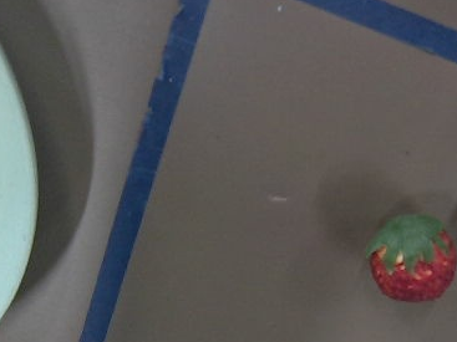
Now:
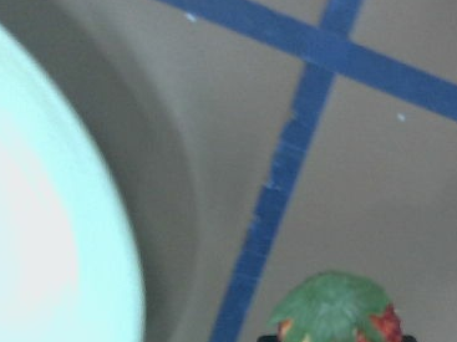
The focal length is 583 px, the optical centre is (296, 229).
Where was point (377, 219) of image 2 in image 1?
[264, 109]
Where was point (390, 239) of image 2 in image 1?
[277, 128]
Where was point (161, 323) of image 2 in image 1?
[64, 223]
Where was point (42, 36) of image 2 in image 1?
out of view
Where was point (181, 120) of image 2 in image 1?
[74, 13]
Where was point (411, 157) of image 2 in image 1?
[290, 47]
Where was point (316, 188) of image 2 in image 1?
[206, 79]
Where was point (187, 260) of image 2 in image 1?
[87, 156]
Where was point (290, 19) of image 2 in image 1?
out of view
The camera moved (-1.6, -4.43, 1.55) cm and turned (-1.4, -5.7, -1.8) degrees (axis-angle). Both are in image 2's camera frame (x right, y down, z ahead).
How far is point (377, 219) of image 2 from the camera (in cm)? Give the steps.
Match in image 1: (264, 109)
Lens distortion: small
Without the rotation = (264, 109) rotated by (1.4, 5.7, 1.8) degrees = (326, 94)
Parallax in y = 94 - 219 = -125 px
Pixels from centre = 94 - 229 = -135 px
Depth = (focal length * move down - pixels from centre * move ahead) / parallax = (583 * (-4.43) - (-135) * 1.55) / (-125) = (-2582.69 - (-209.25)) / (-125) = -2373.44 / (-125) = 19.0 cm
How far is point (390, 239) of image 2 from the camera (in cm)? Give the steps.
Match in image 1: (277, 128)
Lens distortion: small
Without the rotation = (277, 128) rotated by (1.4, 5.7, 1.8) degrees = (339, 113)
Parallax in y = 113 - 239 = -126 px
Pixels from centre = 113 - 229 = -116 px
Depth = (focal length * move down - pixels from centre * move ahead) / parallax = (583 * (-4.43) - (-116) * 1.55) / (-126) = (-2582.69 - (-179.8)) / (-126) = -2402.89 / (-126) = 19.1 cm
